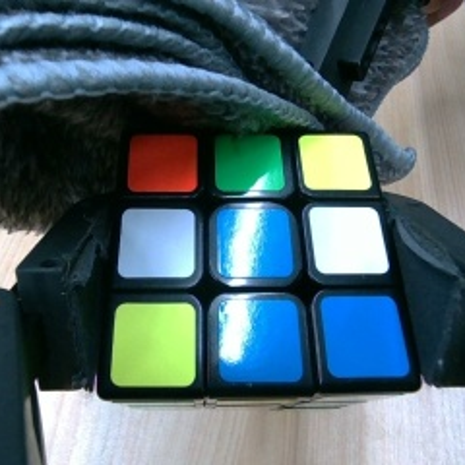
Input: The object @ x=47, y=88 is how far from the camera? In centimetres, please. Reply in plain English.
Output: That's 7.3 centimeters.
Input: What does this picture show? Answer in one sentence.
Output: A puzzle cube with colored stickers sits between two black gripper fingers, with fuzzy dark gray material behind it and a light wood-look surface below.
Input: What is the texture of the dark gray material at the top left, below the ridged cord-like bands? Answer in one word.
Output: Fuzzy
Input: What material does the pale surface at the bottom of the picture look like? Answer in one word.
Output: Wood
Input: Please check if the puzzle cube @ x=256, y=266's width goes beyond 10 centimeters. Reply YES or NO.
Output: NO
